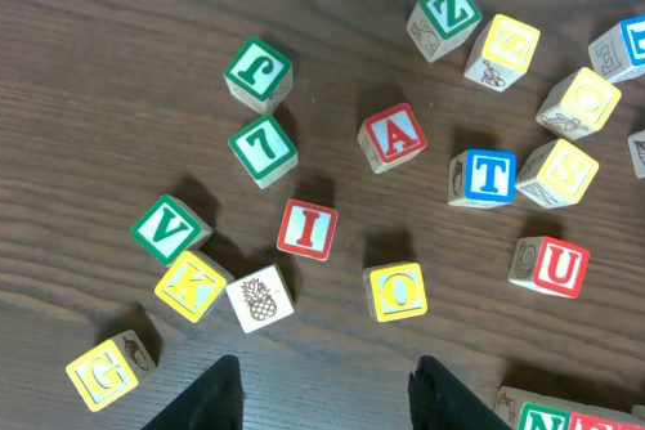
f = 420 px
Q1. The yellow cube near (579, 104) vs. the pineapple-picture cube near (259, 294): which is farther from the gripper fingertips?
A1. the yellow cube

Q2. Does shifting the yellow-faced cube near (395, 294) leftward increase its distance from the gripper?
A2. no

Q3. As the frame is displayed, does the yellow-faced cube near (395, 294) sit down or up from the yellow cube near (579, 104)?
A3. down

